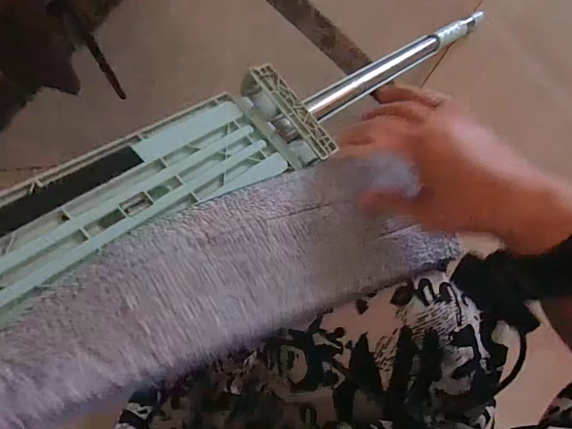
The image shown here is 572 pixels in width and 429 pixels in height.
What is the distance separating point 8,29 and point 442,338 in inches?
26.04

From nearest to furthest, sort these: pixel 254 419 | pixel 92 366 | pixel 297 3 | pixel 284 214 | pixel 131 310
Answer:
pixel 92 366
pixel 131 310
pixel 284 214
pixel 254 419
pixel 297 3

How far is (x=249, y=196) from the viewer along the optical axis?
0.975ft

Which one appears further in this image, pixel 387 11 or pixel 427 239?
pixel 387 11

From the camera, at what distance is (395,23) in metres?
0.83

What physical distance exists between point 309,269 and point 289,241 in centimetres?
2.4

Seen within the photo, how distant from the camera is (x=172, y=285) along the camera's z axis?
24.4 cm

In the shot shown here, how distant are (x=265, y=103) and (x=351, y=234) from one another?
9.26 inches

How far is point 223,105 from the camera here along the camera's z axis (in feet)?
1.43

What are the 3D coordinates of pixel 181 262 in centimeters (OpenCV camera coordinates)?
(-6.3, 3.1, 25.5)

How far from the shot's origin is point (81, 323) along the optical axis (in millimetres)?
233

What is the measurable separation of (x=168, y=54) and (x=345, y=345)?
2.036ft

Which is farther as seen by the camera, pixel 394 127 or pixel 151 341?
pixel 394 127

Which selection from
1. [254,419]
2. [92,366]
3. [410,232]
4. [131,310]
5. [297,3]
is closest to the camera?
[92,366]

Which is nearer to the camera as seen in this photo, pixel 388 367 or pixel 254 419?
pixel 388 367

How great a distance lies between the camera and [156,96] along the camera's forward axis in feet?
2.43

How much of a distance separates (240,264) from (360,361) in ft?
0.41

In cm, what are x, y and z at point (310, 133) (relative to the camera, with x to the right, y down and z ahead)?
(2.9, -8.4, 45.4)

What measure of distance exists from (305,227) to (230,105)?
205 millimetres

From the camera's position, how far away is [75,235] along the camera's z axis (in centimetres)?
32.1

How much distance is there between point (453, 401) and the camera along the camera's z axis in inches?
12.12

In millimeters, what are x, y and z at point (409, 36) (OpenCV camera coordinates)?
(240, -335, 812)

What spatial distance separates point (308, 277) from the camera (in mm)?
264
